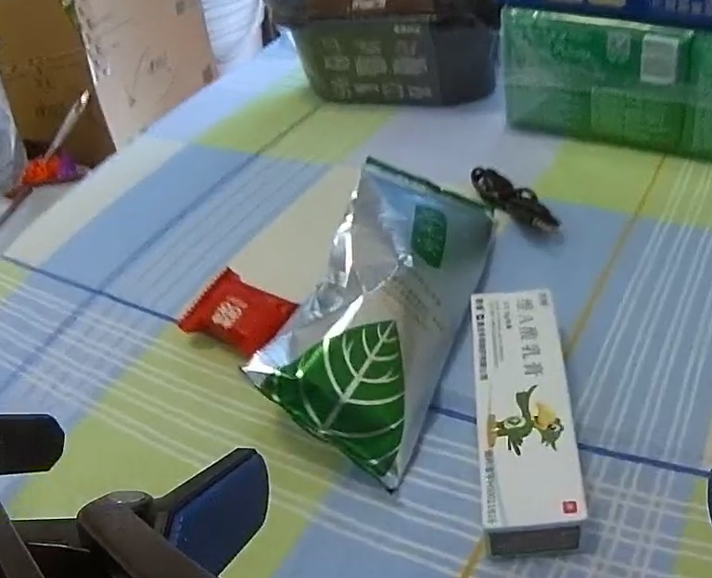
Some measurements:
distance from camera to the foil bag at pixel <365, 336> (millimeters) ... 301
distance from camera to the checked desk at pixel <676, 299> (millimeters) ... 337
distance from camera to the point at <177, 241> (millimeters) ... 458
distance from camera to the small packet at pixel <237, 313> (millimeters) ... 357
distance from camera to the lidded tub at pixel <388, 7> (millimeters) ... 481
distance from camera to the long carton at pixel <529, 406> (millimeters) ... 270
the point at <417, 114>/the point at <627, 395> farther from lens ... point at <417, 114>
